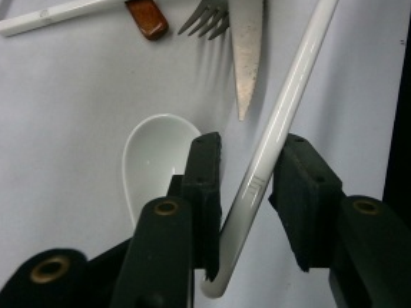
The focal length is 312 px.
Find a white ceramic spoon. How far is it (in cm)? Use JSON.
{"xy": [155, 154], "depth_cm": 15.0}
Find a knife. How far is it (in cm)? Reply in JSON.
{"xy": [245, 32], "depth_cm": 16.2}
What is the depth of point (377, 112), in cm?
16.2
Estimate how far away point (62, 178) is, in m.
0.17
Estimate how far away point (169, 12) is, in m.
0.18
